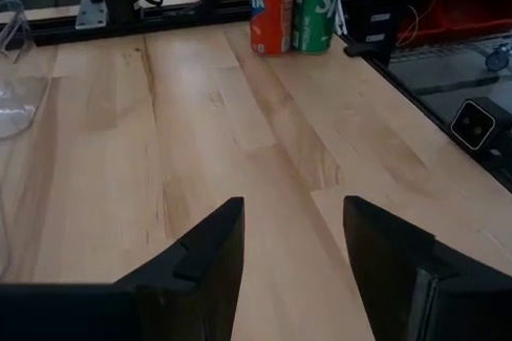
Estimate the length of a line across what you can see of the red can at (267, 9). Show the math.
True span ≈ 5.8 cm
Opposite edges: (252, 9), (291, 9)
Span in pixels = 291 - 252 = 39 px
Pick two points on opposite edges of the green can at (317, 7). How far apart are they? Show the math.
True span ≈ 6.0 cm
Opposite edges: (295, 5), (335, 10)
Span in pixels = √((335 - 295)² + (10 - 5)²) = 40 px
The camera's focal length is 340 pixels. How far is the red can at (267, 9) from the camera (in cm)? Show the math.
Depth = focal length × true span / span in pixels = 340 × 5.8 / 39 = 50.6 cm
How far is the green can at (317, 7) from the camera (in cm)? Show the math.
Depth = focal length × true span / span in pixels = 340 × 6.0 / 40 = 51.0 cm
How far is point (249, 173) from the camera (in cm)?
36.2
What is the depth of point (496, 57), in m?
2.140
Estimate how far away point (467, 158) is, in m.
0.379
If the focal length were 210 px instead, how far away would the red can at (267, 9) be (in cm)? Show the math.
Depth = focal length × true span / span in pixels = 210 × 5.8 / 39 = 31.2 cm
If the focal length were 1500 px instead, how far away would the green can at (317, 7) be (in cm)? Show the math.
Depth = focal length × true span / span in pixels = 1500 × 6.0 / 40 = 225.0 cm
